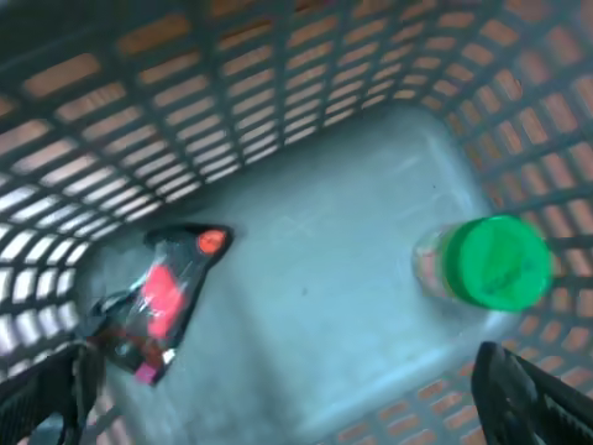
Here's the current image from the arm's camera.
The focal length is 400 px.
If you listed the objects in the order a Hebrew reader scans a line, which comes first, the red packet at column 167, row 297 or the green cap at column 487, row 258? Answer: the green cap
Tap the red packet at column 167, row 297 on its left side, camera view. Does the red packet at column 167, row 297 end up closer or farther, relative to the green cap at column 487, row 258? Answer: closer
